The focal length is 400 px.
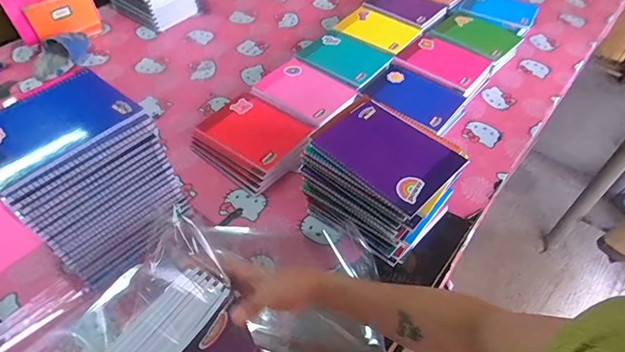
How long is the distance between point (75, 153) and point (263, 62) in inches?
25.06

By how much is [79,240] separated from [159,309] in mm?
283

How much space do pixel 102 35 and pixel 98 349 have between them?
2.910 feet

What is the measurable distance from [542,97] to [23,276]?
118.7 cm

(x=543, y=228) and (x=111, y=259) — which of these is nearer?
(x=111, y=259)

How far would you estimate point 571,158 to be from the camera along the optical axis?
2304 millimetres

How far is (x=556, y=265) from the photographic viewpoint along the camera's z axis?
1.76m

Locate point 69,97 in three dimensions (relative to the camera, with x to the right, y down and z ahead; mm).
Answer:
(-350, -113, 604)

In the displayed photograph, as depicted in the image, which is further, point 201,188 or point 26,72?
point 26,72

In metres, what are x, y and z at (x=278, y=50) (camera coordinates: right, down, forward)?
(-0.091, -0.347, 1.130)

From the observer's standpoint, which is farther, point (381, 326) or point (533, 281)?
point (533, 281)

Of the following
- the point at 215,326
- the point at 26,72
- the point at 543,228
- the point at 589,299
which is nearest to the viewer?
the point at 215,326

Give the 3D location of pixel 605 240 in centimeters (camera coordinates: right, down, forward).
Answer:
(119.7, 26.0, 158.2)

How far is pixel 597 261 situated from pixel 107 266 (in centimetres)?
190.9

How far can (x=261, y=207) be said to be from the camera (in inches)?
30.51

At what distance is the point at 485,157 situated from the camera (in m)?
0.87

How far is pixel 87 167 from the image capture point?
566 mm

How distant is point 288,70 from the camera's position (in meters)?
0.98

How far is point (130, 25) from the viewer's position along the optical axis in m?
1.20

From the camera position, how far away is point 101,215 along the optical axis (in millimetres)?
623

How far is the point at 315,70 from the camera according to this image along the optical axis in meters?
0.98

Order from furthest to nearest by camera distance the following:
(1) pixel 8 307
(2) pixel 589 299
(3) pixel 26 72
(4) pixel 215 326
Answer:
(2) pixel 589 299, (3) pixel 26 72, (1) pixel 8 307, (4) pixel 215 326

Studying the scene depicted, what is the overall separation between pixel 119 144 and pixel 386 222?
0.40 meters
